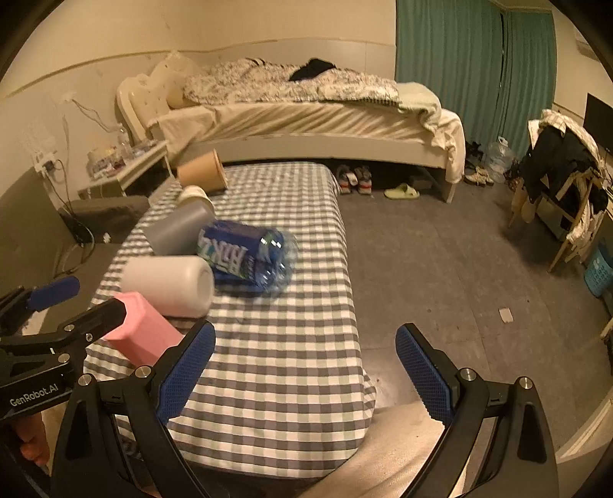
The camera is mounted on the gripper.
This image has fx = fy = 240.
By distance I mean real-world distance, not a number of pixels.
* **direct distance the spot at 465,192–the spot at 429,403:** 2008 millimetres.
* **proximity winner the spot at 423,118 vs the spot at 428,154:** The spot at 423,118.
* **the spot at 465,192 behind the spot at 341,403 (depth):** 1354 millimetres.
* **true distance the spot at 428,154 to the spot at 341,403:** 1407 millimetres.
